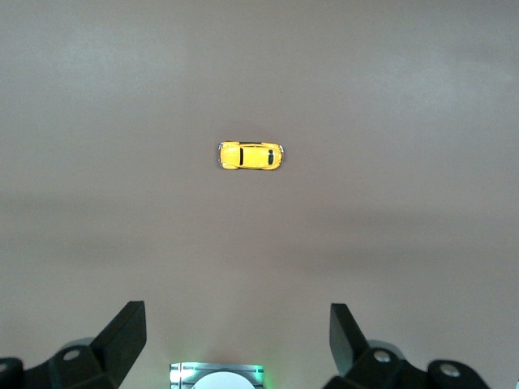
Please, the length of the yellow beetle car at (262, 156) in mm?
110
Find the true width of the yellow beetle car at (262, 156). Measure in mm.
45
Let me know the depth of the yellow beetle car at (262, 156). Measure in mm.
536
